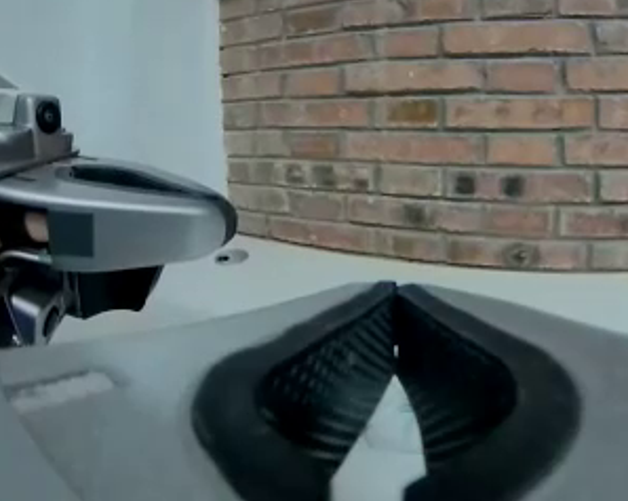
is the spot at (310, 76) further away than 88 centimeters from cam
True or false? False
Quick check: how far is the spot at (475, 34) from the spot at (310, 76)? My estimate is 30.6 centimeters.
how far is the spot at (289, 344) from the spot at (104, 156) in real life That's roughly 59.2 centimeters.
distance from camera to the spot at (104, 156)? Somewhere near 51.8 centimeters.
